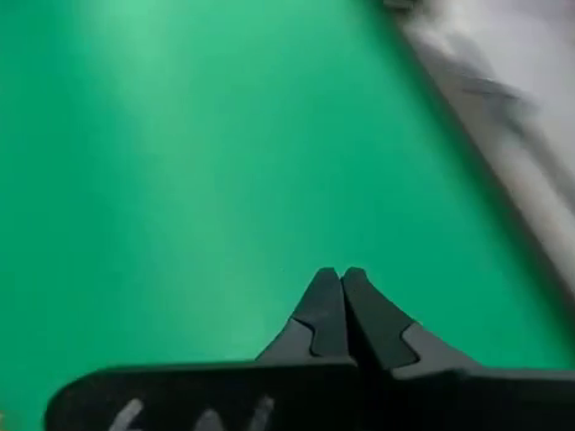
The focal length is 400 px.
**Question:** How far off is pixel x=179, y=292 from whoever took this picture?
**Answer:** Around 24.0 centimeters

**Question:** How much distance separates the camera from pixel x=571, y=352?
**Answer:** Around 27.2 centimeters

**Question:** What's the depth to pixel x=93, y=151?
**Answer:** Around 27.3 centimeters

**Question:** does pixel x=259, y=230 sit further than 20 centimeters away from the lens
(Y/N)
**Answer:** Y

